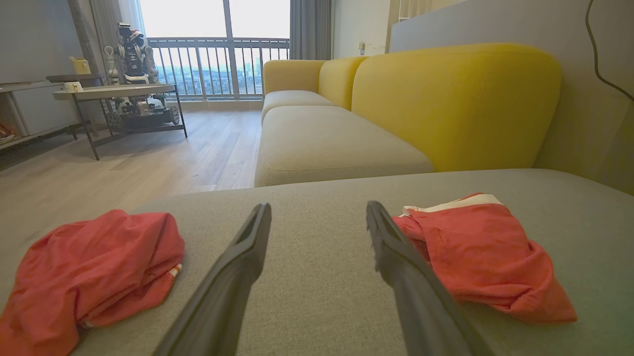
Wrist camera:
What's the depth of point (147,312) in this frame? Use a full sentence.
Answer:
The picture puts point (147,312) at a depth of 235 mm.
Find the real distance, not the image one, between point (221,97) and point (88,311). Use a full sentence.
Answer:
Point (221,97) and point (88,311) sit about 3588 mm from each other.
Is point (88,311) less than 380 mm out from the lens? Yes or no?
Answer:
Yes.
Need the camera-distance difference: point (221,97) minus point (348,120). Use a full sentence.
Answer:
The distance from the camera to point (221,97) minus the distance to point (348,120) comes out to 2234 mm.
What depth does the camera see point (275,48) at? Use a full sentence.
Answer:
The camera's distance to point (275,48) comes out to 3259 mm.
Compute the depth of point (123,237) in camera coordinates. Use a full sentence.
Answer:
Point (123,237) is at a depth of 260 mm.
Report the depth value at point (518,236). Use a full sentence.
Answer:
From the viewpoint of this photo, point (518,236) is 263 mm away.
